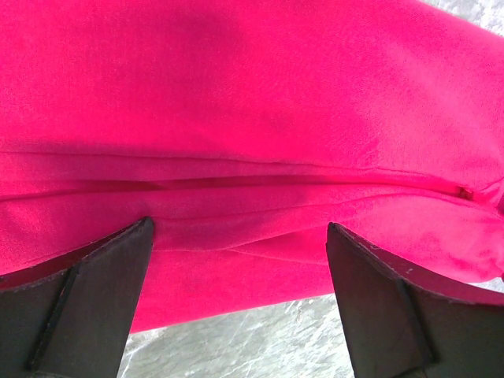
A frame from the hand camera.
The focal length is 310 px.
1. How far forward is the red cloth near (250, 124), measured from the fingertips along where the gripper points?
That'd be 0.04 m.
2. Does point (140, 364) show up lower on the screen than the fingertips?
Yes.
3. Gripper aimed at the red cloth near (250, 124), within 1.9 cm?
no
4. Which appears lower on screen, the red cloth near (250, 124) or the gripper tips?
The gripper tips are lower in the image.
